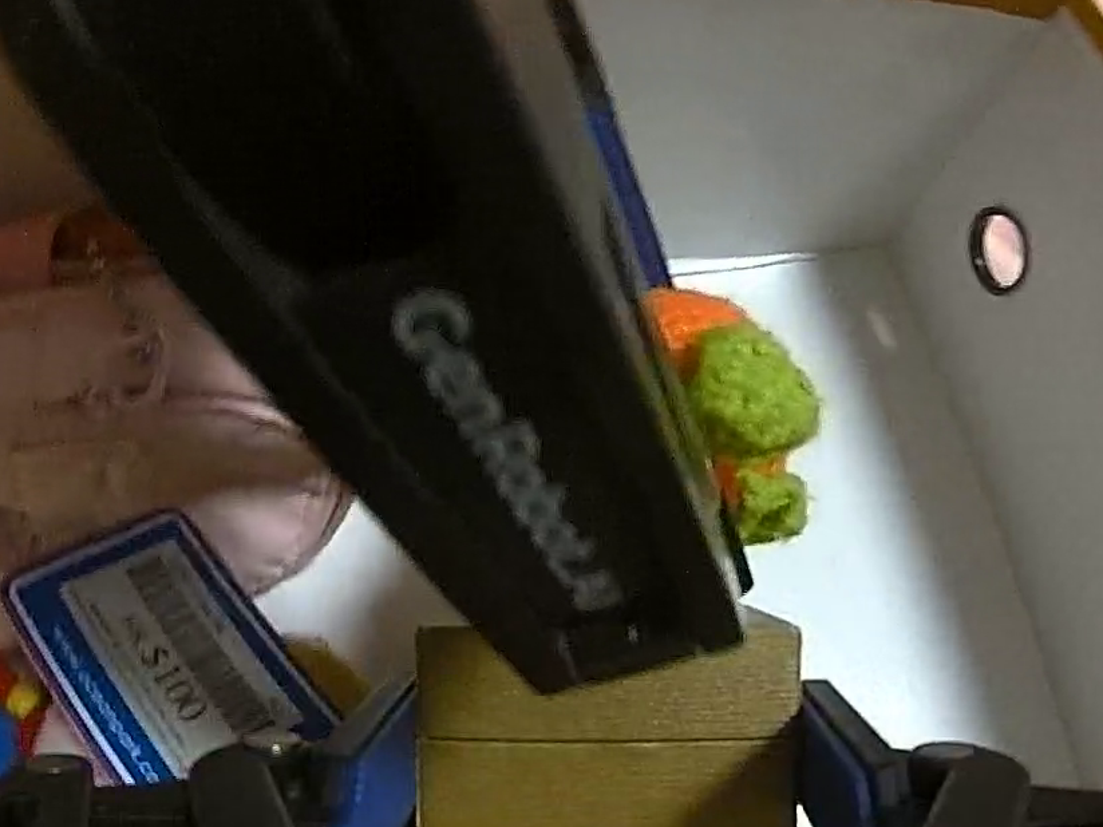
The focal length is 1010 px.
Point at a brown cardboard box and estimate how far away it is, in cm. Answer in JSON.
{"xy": [655, 784], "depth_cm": 11.6}
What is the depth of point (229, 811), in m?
0.078
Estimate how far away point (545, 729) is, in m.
0.117
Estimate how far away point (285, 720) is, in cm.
14.6
